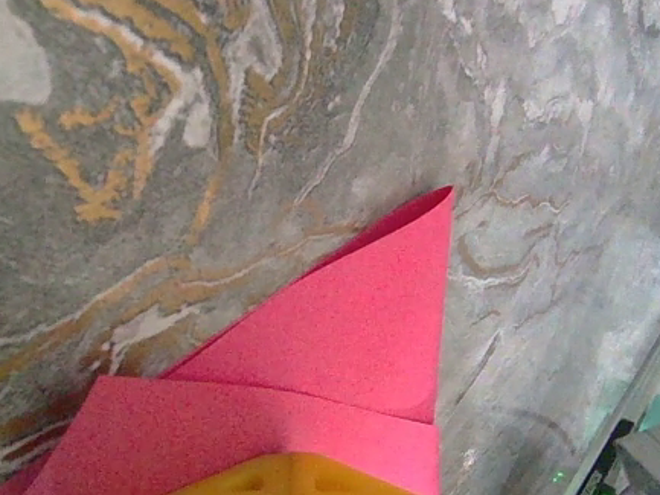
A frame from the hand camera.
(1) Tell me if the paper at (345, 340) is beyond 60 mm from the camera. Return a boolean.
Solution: True
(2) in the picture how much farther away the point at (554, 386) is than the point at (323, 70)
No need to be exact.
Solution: Roughly 170 mm.
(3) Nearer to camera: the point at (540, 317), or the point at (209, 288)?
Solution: The point at (209, 288).
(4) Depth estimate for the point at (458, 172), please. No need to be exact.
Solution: Roughly 115 mm.
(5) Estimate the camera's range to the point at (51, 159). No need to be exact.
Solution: Roughly 49 mm.
